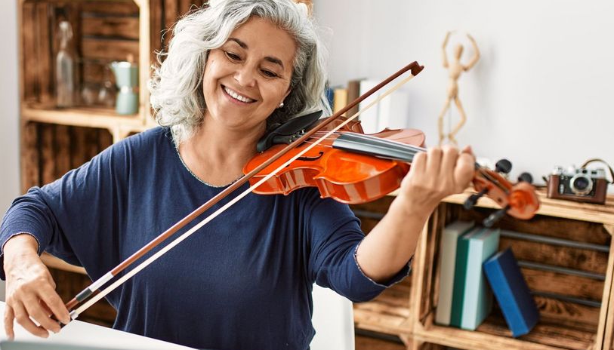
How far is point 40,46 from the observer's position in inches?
116

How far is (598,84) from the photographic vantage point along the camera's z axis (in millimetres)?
2387

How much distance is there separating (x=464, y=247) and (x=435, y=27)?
706 mm

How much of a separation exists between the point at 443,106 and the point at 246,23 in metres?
1.11

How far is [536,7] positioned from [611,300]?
0.89 meters

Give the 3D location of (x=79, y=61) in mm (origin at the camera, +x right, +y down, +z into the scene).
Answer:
(-905, -453, 3071)

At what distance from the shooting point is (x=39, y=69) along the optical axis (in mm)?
2958

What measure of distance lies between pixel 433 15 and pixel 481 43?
0.18 metres

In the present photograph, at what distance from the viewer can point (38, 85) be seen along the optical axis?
2.96m

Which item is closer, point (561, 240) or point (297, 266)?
point (297, 266)

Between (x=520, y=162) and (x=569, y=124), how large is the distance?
0.61ft

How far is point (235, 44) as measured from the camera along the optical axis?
63.1 inches

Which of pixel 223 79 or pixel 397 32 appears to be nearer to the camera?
pixel 223 79

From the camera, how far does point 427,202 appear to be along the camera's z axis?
3.80 feet

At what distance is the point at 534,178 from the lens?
98.6 inches

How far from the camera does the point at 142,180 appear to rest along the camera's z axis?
1.69 metres

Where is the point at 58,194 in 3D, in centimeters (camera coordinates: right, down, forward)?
(-53, 4, 164)

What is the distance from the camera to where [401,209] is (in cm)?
119

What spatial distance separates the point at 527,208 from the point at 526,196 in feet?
0.05

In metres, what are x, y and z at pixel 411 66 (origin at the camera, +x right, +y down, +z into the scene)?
(0.20, -0.21, 1.53)

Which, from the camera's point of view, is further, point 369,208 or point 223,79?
point 369,208
